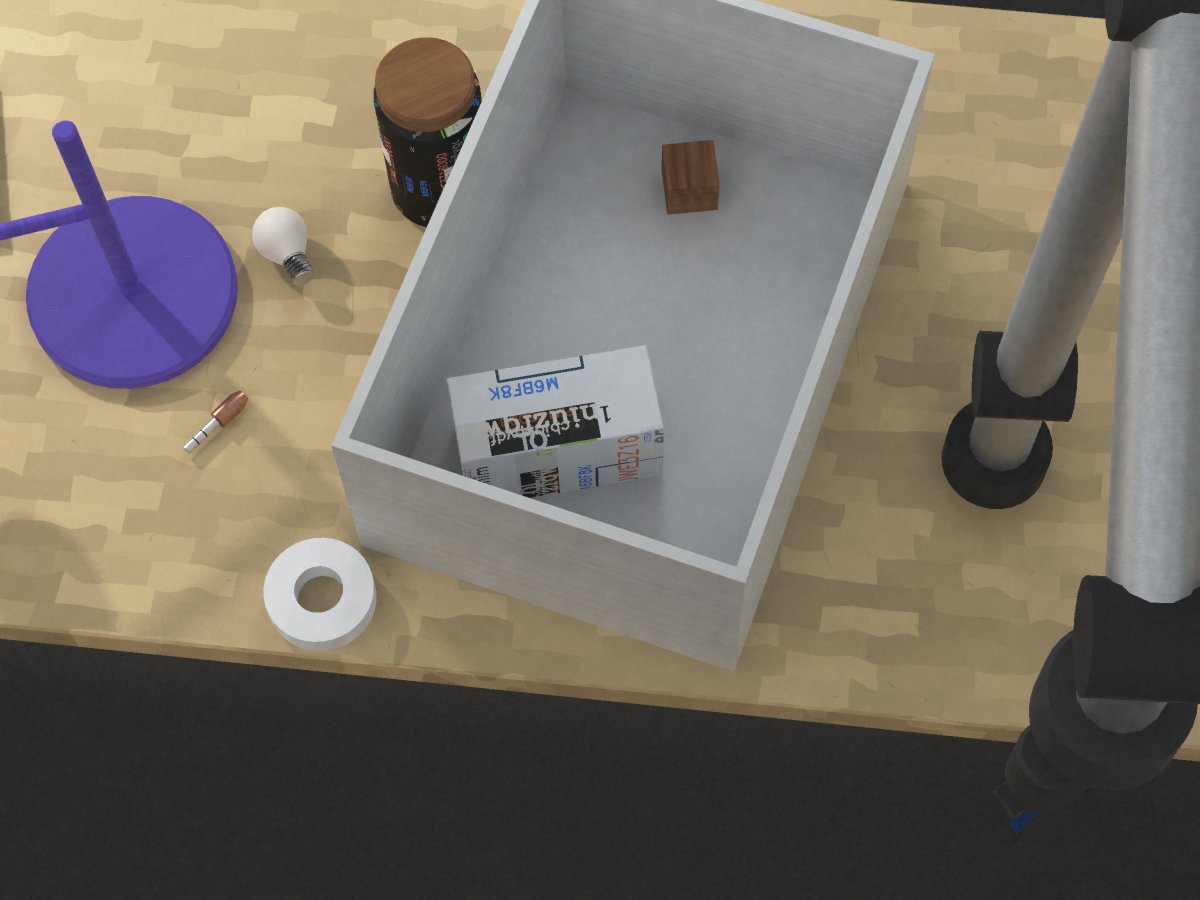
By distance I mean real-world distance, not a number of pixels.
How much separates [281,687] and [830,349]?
1.153 meters

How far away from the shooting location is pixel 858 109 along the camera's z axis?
1627mm

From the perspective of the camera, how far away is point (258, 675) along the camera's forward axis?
2.500 metres

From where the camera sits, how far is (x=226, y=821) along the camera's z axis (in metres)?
2.441

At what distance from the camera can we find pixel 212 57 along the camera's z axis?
1.755 metres

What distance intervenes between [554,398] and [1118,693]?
59.1 cm

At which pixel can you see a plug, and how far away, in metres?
[219, 418], 1.631 metres

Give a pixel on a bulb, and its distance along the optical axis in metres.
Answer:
[284,242], 1.660 metres

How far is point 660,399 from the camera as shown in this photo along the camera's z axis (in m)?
1.643

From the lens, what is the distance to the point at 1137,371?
1041 mm

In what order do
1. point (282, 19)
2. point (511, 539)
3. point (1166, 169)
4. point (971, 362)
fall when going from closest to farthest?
point (1166, 169) → point (511, 539) → point (971, 362) → point (282, 19)

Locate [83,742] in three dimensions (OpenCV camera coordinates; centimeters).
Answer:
(-52.5, 29.7, 247.5)

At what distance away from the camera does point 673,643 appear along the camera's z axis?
1561mm

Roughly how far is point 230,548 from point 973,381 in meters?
0.498

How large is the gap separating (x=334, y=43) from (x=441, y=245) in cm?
30.1

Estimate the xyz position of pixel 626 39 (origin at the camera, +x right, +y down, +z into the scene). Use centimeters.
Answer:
(1.8, -27.8, 165.1)

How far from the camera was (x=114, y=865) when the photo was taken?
2.425 m

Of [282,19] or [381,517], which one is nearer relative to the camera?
[381,517]

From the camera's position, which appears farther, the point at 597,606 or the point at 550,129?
the point at 550,129
